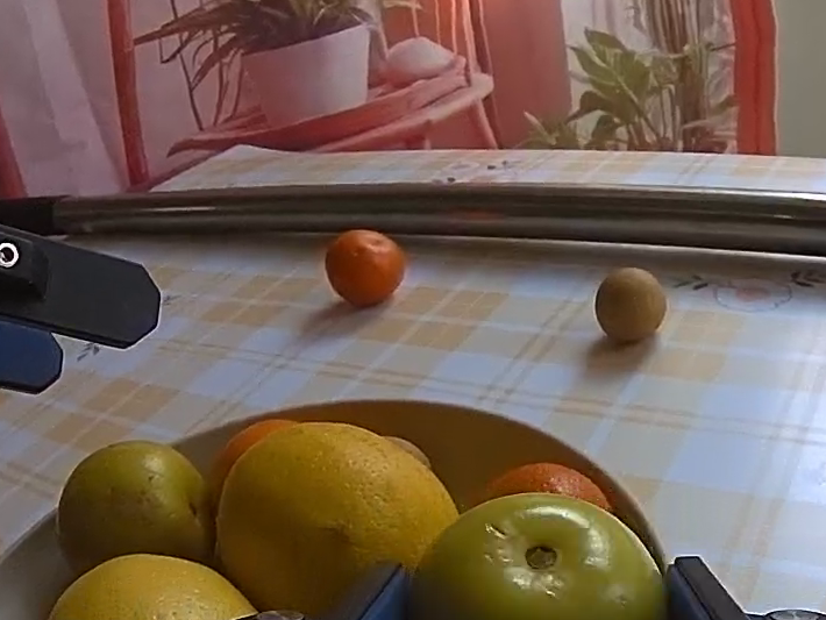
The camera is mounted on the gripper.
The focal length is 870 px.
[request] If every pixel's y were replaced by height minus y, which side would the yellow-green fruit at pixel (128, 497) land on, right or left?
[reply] Left
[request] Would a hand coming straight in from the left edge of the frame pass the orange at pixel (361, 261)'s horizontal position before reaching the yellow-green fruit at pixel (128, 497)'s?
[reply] No
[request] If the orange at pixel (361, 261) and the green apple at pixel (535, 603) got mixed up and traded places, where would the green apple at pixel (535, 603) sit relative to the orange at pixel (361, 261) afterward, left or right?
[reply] Left
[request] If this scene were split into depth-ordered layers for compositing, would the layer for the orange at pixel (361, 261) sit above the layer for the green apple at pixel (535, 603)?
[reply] No
